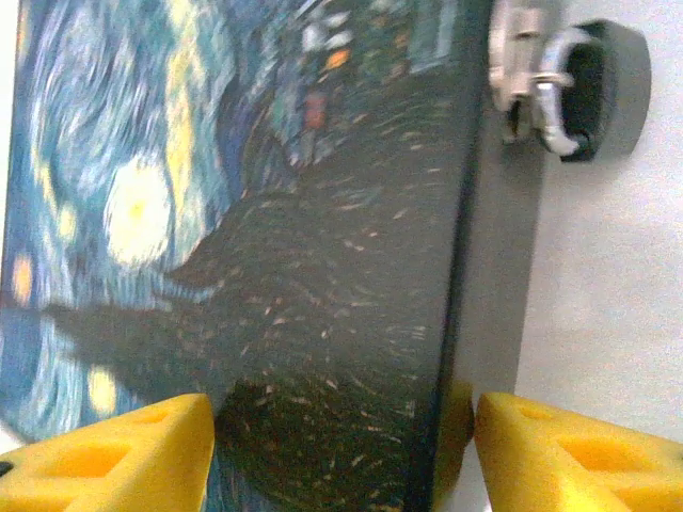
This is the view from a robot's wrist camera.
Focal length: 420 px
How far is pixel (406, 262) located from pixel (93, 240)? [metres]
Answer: 0.103m
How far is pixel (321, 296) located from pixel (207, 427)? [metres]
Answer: 0.040m
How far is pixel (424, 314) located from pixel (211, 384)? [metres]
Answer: 0.056m
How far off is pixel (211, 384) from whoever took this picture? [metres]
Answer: 0.098m
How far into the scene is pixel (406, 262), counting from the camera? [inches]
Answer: 2.9in
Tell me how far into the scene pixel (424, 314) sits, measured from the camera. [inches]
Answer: 2.8in
